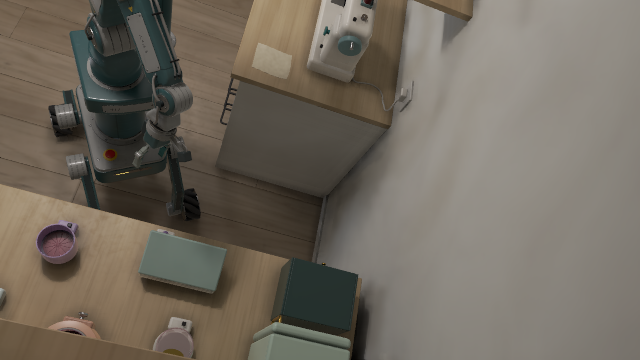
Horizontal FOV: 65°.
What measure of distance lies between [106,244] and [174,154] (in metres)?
0.640

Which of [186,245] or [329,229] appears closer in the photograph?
[186,245]

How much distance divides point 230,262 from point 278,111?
651 millimetres

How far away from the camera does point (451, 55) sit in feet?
4.858

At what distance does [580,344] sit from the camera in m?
0.717

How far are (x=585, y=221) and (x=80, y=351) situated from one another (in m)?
0.720

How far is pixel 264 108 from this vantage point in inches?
73.86

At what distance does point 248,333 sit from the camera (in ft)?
4.632

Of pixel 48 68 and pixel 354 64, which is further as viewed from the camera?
pixel 48 68

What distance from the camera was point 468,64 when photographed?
1.349 meters

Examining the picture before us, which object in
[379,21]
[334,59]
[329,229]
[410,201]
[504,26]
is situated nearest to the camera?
[504,26]

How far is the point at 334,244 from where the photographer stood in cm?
211.8

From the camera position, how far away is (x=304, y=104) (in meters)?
1.807

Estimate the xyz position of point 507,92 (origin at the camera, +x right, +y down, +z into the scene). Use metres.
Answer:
(0.414, -0.193, 1.111)

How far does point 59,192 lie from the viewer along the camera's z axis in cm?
215.0

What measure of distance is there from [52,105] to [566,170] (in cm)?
207.8

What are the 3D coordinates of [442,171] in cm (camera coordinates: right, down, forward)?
(32.0, -2.2, 131.4)

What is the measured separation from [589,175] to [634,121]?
10.3 centimetres

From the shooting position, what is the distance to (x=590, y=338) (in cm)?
70.3

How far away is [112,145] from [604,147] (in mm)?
1589

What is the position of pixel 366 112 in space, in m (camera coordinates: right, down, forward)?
(0.169, -0.245, 1.825)

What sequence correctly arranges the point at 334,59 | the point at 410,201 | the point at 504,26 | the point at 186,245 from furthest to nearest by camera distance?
1. the point at 334,59
2. the point at 410,201
3. the point at 186,245
4. the point at 504,26

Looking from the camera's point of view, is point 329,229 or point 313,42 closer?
point 313,42
